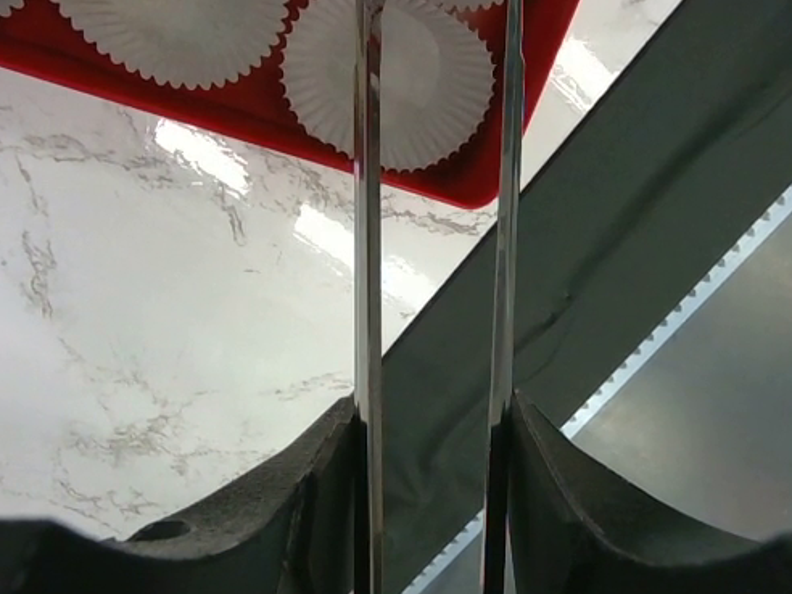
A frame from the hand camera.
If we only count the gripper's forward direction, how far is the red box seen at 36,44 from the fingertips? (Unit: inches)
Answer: Around 5.2 in forward.
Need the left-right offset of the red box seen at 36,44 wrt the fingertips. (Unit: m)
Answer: My estimate is 0.136 m left.
